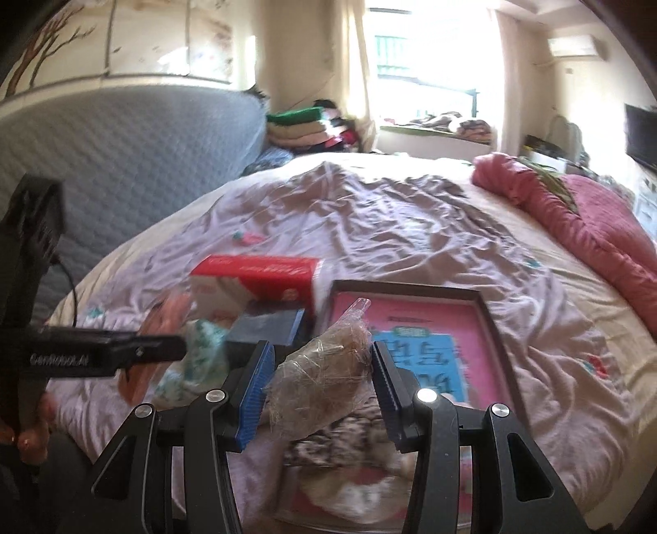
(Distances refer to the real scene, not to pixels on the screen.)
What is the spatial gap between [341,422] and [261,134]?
1.80m

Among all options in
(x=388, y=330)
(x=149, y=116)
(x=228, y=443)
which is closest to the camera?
(x=228, y=443)

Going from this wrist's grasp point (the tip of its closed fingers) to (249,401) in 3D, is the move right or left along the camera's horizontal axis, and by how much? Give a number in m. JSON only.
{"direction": "left", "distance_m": 0.027}

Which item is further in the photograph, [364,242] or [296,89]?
[296,89]

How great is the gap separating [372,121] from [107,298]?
260.6cm

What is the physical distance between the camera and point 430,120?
98.96 inches

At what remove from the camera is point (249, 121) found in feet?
4.47

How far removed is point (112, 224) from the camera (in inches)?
21.32

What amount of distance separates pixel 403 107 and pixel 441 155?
0.99 m

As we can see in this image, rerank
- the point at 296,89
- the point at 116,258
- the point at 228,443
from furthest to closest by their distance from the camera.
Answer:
the point at 296,89 > the point at 116,258 > the point at 228,443

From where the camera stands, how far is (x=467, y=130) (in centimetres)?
219.6

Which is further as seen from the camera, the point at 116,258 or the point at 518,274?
the point at 116,258

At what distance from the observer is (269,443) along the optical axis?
0.20 metres

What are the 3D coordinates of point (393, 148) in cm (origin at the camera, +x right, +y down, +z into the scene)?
(80.1, -151.8, 253.6)

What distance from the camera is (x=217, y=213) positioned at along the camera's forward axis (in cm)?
65.2

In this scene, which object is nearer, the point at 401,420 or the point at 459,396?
the point at 401,420

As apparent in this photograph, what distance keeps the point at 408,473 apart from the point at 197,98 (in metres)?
1.43

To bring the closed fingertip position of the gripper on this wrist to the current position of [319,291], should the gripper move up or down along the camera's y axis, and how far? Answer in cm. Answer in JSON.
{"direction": "up", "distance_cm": 2.4}

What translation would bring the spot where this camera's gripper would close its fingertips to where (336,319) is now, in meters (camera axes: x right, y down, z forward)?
(0.015, 0.013, 0.197)

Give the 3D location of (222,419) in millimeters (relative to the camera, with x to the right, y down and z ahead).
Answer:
(-33, 45, 69)

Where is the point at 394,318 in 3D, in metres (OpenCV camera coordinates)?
(0.094, 0.050, 0.326)

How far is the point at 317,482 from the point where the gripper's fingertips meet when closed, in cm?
11.2

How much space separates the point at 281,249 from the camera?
507 mm

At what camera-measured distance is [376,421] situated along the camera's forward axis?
17.1cm

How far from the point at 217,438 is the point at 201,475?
0.02 meters

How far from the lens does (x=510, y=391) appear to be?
7.87 inches

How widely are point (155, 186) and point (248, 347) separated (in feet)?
2.66
